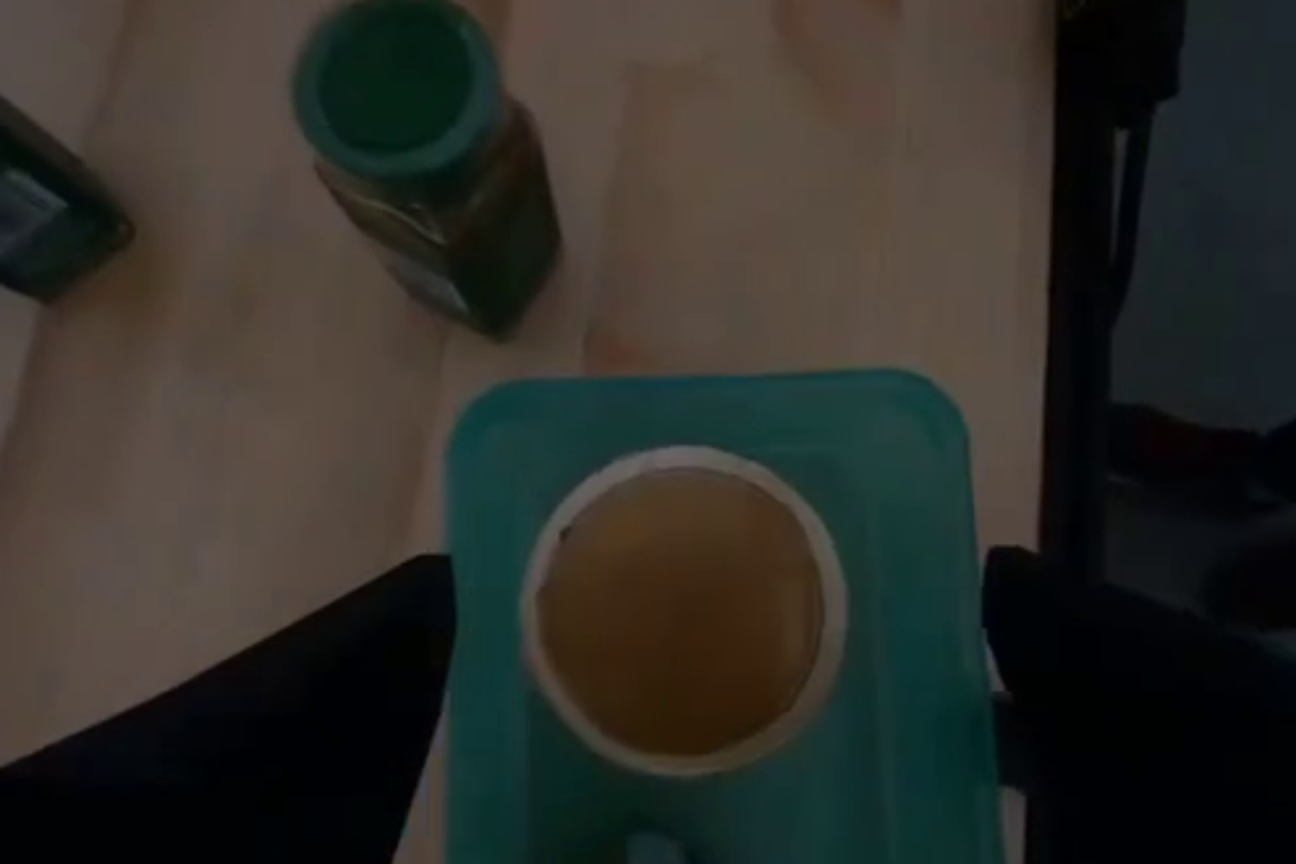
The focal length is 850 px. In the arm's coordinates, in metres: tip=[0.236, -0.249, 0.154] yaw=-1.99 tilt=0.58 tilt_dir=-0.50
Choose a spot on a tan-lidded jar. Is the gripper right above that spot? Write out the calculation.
Tan-lidded jar: pixel (679, 611)
Spot straight below the gripper: (684, 599)
Gap right in the picture ≈ -0.001 m
Gap up in the picture ≈ -0.001 m
Picture right, in the arm's axes = (cos(yaw), sin(yaw)) = (cos(-1.99), sin(-1.99)) = (-0.407, -0.913)
Picture up, in the arm's axes = (-sin(yaw), cos(yaw)) = (0.913, -0.407)
Move = gap right × picture right + gap up × picture up = -0.001 × (-0.407, -0.913) + (-0.001) × (0.913, -0.407) = (-0.001, 0.001) m
New position = tip + move = (0.236, -0.249) + (-0.001, 0.001) = (0.235, -0.248) m
Distance to move = √((-0.001)² + 0.001²) = 0.001 m
Lined up (within 0.02 m)? 0.001 < 0.02, so yes
